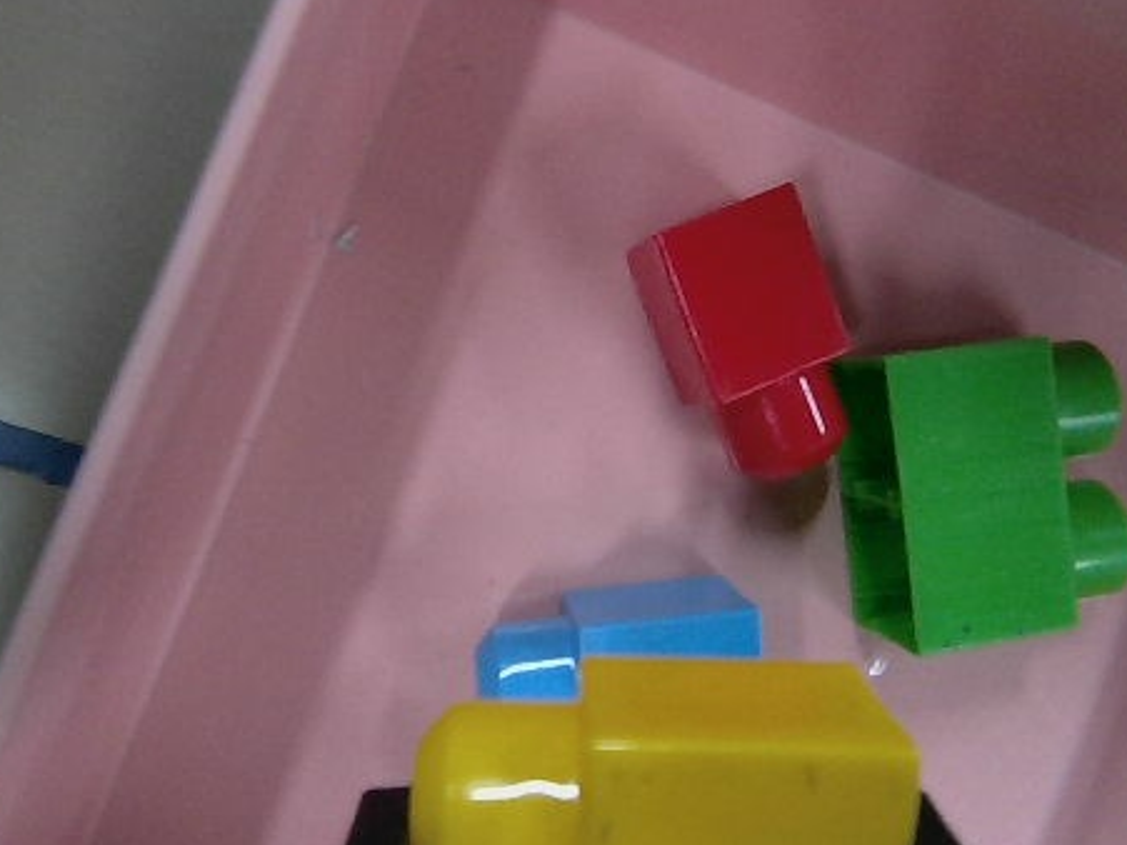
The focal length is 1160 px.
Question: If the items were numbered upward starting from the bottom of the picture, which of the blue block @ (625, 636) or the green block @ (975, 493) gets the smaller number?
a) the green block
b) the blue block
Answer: b)

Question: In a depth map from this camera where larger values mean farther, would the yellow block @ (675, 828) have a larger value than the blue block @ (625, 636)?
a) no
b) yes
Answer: a)

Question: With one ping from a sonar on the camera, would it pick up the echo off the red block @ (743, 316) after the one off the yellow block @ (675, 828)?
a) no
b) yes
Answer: b)

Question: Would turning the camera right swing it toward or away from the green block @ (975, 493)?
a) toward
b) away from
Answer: a)

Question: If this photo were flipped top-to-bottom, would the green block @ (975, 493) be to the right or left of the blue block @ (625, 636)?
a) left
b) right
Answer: b)

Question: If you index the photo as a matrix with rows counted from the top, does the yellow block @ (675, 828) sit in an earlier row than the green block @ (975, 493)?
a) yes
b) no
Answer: b)

